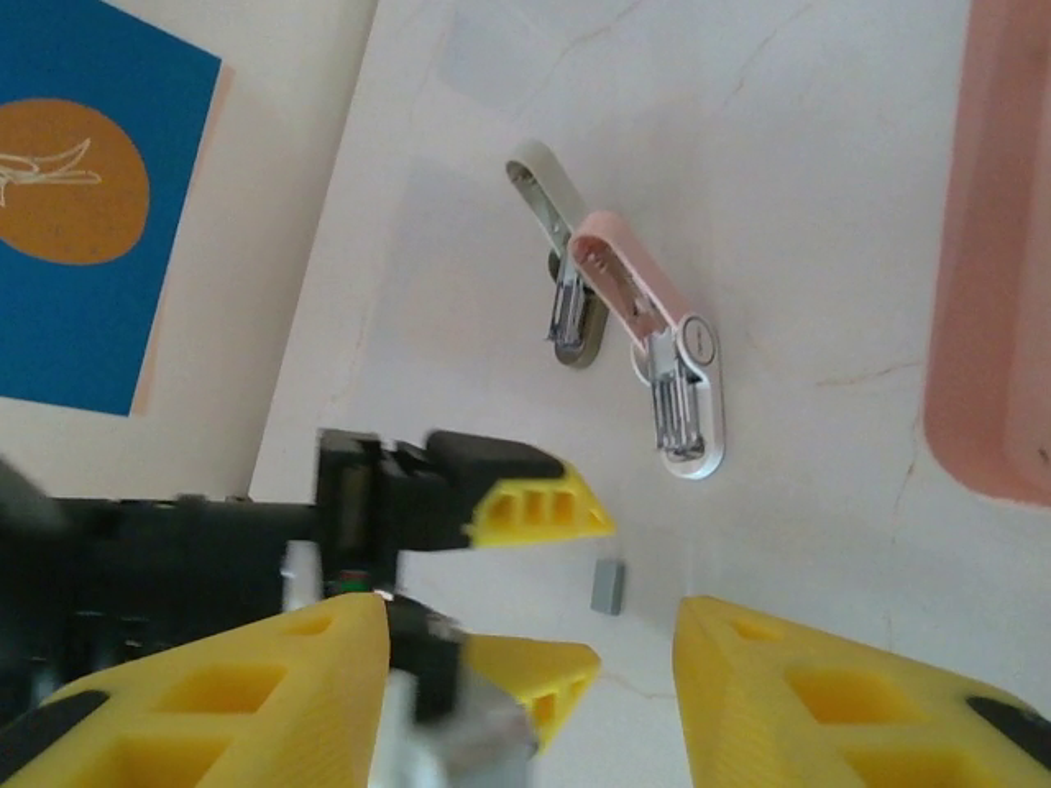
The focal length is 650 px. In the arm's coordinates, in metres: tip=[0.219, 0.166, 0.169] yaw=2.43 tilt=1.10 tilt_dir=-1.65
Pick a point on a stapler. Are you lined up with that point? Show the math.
Stapler: at (639, 325)
Going straight down, the gripper lands at: (937, 623)
Gap right in the picture ≈ -0.080 m
Gap up in the picture ≈ 0.116 m
Picture right, in the arm's axes = (cos(yaw), sin(yaw)) = (cos(2.43), sin(2.43)) = (-0.757, 0.653)
Picture up, in the arm's axes = (-sin(yaw), cos(yaw)) = (-0.653, -0.757)
Move = gap right × picture right + gap up × picture up = -0.080 × (-0.757, 0.653) + 0.116 × (-0.653, -0.757) = (-0.015, -0.140) m
New position = tip + move = (0.219, 0.166) + (-0.015, -0.140) = (0.204, 0.026) m
Distance to move = √((-0.015)² + (-0.140)²) = 0.141 m
Lined up (within 0.02 m)? 0.141 ≥ 0.02, so no
